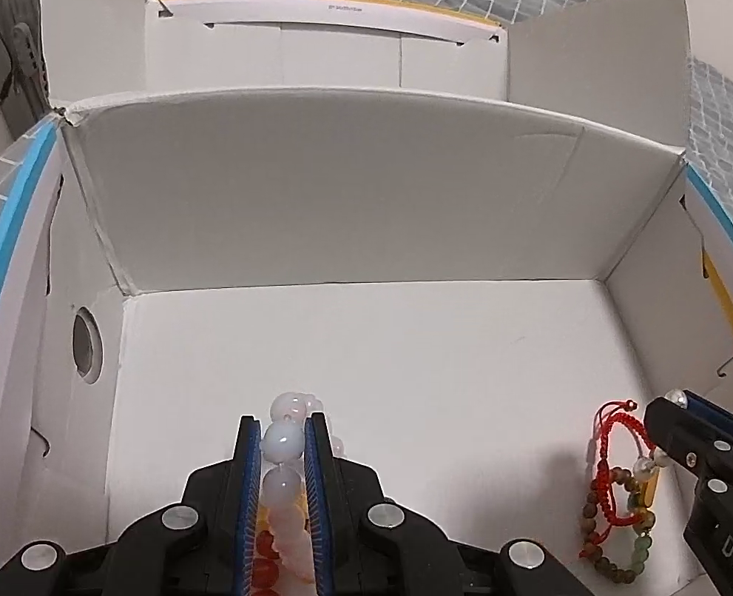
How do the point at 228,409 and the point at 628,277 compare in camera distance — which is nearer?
the point at 228,409

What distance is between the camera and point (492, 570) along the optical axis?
6.8 centimetres

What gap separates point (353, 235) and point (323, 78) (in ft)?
0.704

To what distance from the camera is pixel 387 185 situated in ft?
0.685

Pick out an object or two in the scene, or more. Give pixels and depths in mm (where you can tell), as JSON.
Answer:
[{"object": "red cord bracelet", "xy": [609, 468]}, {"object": "pale pink bead bracelet", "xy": [282, 451]}, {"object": "brown-green bead bracelet", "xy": [624, 549]}, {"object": "open white cardboard box", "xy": [358, 223], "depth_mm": 224}]

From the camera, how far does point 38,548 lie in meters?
0.052

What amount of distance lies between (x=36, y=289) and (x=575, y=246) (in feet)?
0.948

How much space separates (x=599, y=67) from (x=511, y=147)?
0.583 ft

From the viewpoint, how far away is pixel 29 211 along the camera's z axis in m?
0.114

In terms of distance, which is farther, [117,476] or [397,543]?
[117,476]

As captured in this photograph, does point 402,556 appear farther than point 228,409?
No

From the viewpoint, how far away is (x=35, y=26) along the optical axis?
14.90 inches

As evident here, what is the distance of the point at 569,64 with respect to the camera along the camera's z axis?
0.321 metres

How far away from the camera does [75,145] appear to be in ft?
0.484

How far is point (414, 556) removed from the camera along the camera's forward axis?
0.065m

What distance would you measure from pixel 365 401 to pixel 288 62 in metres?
0.296

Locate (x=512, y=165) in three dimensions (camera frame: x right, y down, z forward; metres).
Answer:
(0.075, -0.065, 0.212)

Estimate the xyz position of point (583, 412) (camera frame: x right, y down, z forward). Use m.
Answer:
(0.131, 0.064, 0.241)
